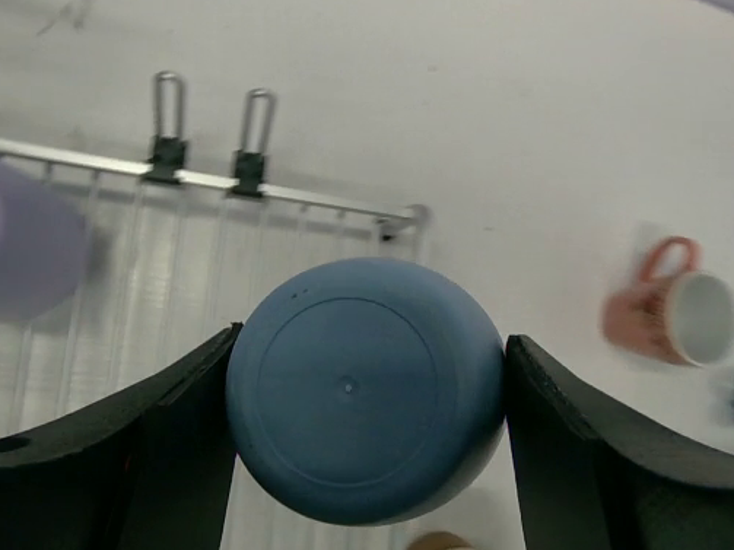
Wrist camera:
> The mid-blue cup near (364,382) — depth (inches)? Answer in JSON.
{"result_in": 4.4}
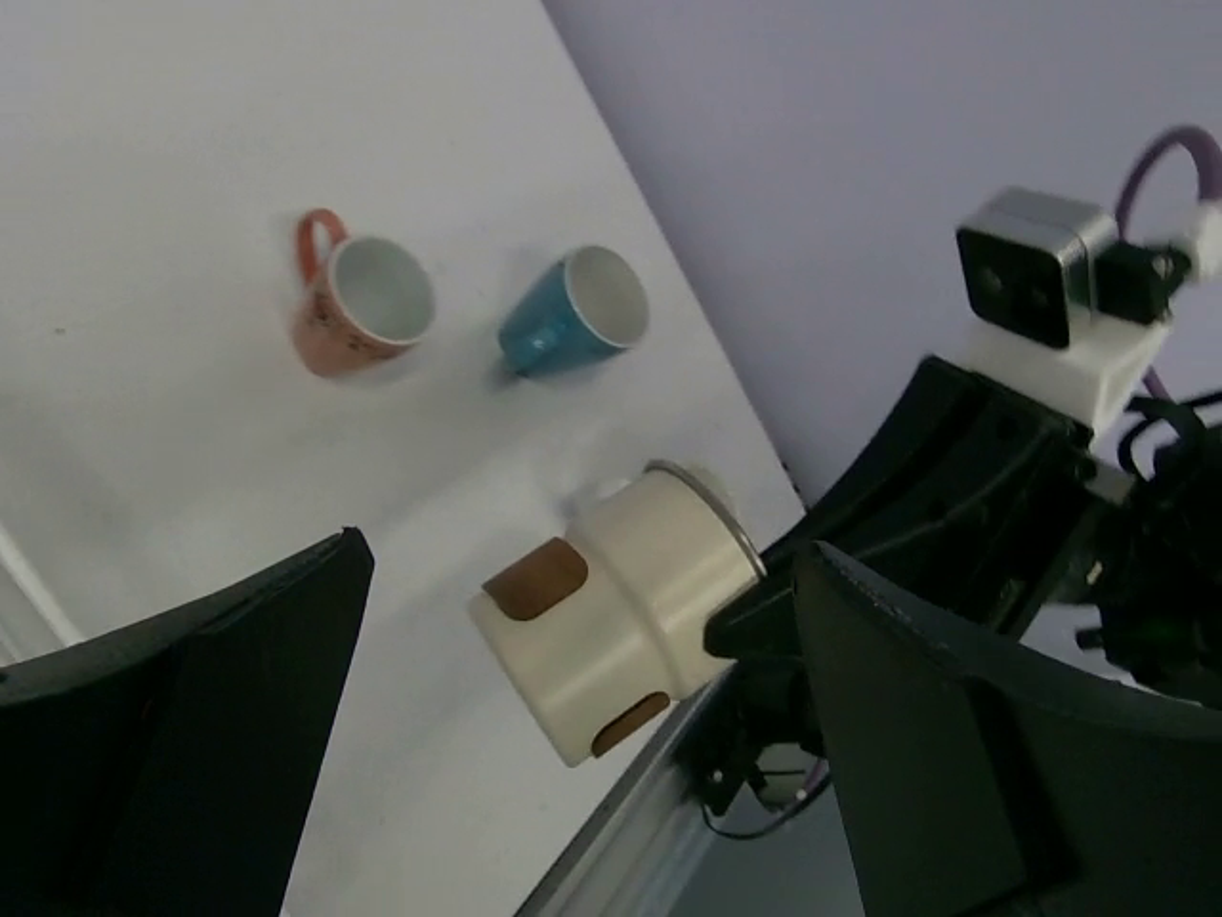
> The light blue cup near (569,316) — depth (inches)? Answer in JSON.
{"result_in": 20.1}
